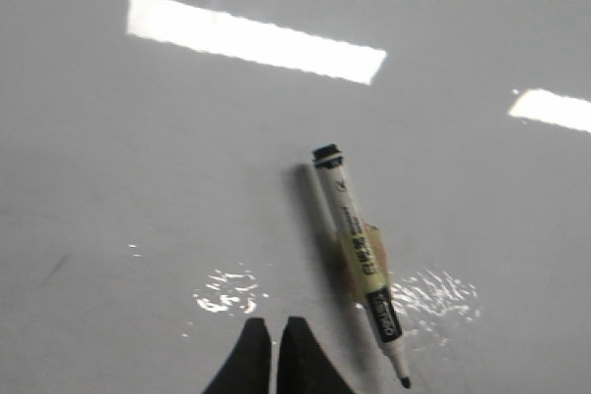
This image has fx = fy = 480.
Input: How far is the marker from my fingertips?
(1) 76 mm
(2) 137 mm
(3) 445 mm
(4) 247 mm
Output: (2) 137 mm
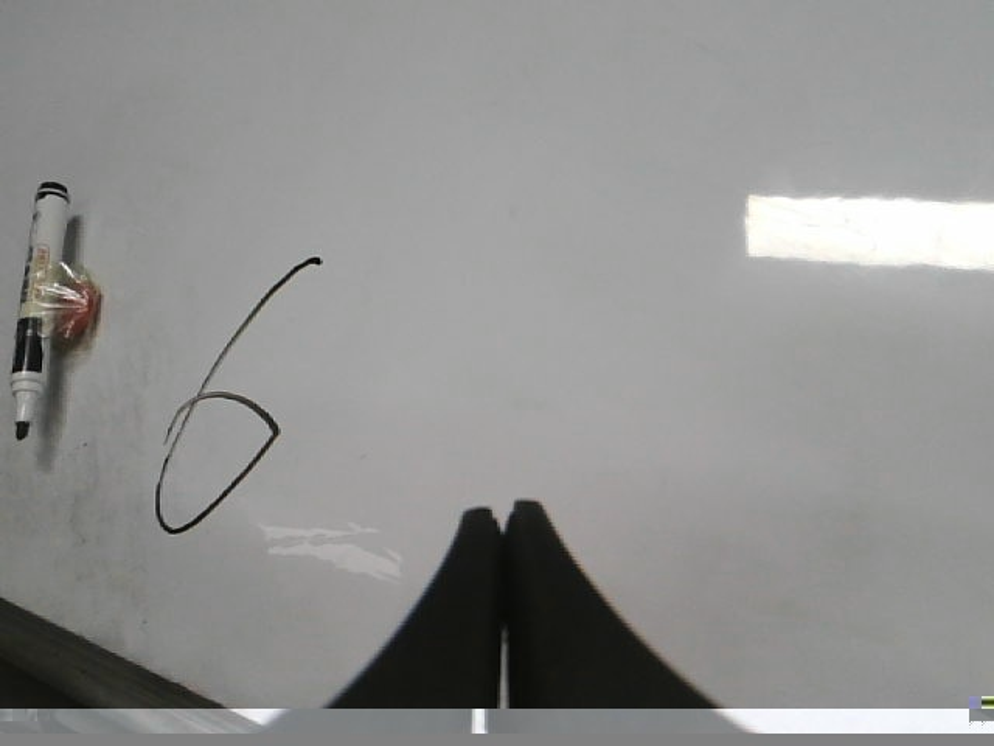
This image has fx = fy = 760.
Input: How far is the marker pen at column 36, row 311 from my fingertips?
(1) 136 mm
(2) 85 mm
(3) 347 mm
(4) 217 mm
Output: (3) 347 mm
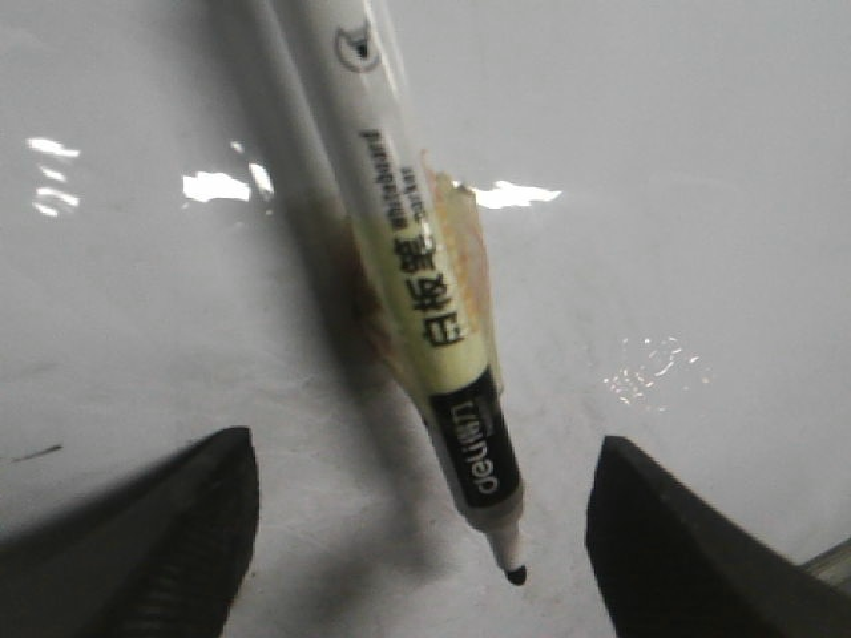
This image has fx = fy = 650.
Input: How far is the marker at column 439, row 346 from my fingertips?
(1) 25 mm
(2) 53 mm
(3) 110 mm
Output: (1) 25 mm
